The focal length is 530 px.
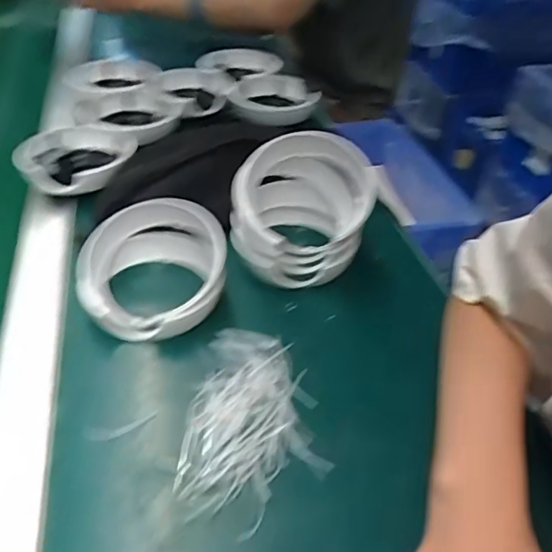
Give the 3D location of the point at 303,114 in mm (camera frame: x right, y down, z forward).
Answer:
(37, -217, 717)

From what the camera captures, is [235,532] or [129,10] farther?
[129,10]

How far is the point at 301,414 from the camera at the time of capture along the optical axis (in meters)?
0.387

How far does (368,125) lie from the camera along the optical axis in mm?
1063

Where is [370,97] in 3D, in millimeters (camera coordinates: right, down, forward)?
(200, -377, 1124)

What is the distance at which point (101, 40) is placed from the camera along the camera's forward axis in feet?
3.721

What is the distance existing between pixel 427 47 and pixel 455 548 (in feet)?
5.524

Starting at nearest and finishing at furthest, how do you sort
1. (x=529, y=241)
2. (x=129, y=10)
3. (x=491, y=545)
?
(x=491, y=545) < (x=529, y=241) < (x=129, y=10)

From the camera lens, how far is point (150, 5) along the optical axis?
0.956 meters

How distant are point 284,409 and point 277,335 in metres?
0.078

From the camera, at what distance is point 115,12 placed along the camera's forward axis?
101.0 centimetres

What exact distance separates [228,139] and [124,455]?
1.110ft

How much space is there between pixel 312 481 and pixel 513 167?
1.287m

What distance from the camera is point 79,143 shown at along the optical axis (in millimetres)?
649

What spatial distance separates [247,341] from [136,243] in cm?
14.9

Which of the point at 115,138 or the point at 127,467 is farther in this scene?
the point at 115,138

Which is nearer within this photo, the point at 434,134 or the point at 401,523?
the point at 401,523

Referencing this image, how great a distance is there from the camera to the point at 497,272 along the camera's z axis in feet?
1.117

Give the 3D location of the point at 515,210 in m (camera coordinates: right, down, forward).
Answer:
(0.644, -0.176, 1.436)

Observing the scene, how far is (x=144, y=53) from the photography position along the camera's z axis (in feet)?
3.632

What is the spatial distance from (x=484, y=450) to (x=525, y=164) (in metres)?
1.274

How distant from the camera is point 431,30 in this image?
161.4 centimetres

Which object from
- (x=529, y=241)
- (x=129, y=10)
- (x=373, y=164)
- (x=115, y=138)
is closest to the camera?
(x=529, y=241)
